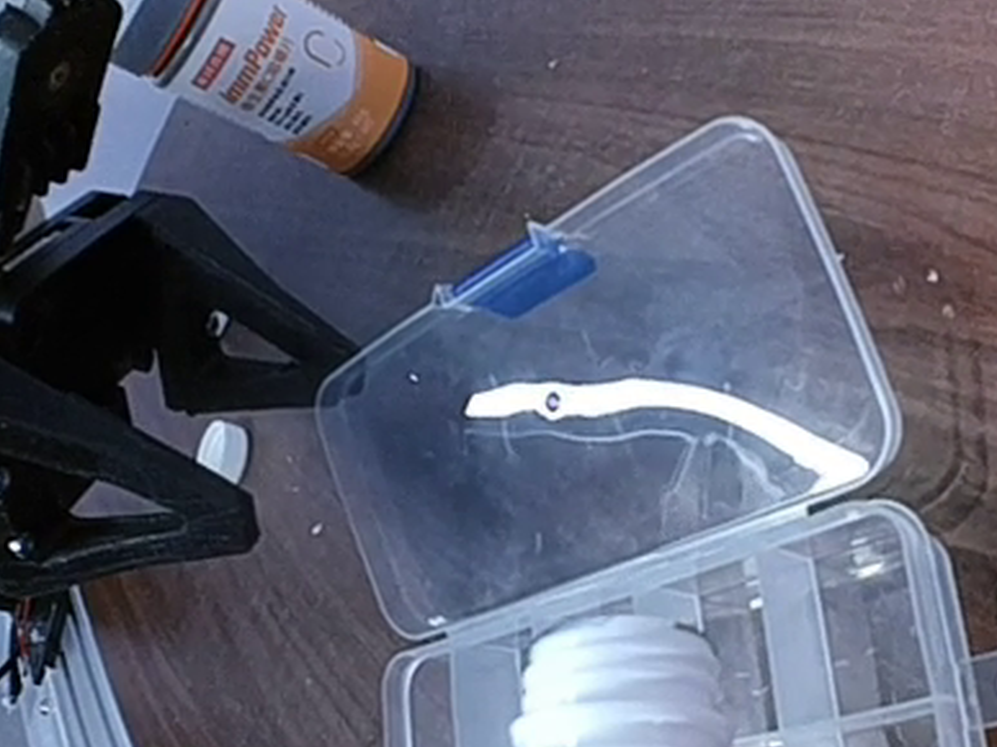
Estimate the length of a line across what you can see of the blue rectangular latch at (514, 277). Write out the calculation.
Real size ≈ 1.2 cm
Edge pixels: (499, 257), (537, 306)
Apparent size = √((537 - 499)² + (306 - 257)²) = 62 px
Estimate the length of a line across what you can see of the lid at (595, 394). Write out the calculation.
Real size ≈ 6.6 cm
Edge pixels: (530, 227), (656, 548)
Apparent size = √((656 - 530)² + (548 - 227)²) = 345 px
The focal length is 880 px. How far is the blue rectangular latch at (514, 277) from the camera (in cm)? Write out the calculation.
Distance from the camera = focal length · real size / apparent size = 880 · 1.2 / 62 = 17.0 cm
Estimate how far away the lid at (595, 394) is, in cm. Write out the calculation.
Distance from the camera = focal length · real size / apparent size = 880 · 6.6 / 345 = 16.8 cm
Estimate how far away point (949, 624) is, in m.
0.121
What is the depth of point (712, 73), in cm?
19.8
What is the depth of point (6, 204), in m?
0.160
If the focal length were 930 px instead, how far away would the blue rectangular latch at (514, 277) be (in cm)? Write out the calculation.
Distance from the camera = focal length · real size / apparent size = 930 · 1.2 / 62 = 18.0 cm
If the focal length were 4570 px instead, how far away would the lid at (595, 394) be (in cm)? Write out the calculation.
Distance from the camera = focal length · real size / apparent size = 4570 · 6.6 / 345 = 87.4 cm
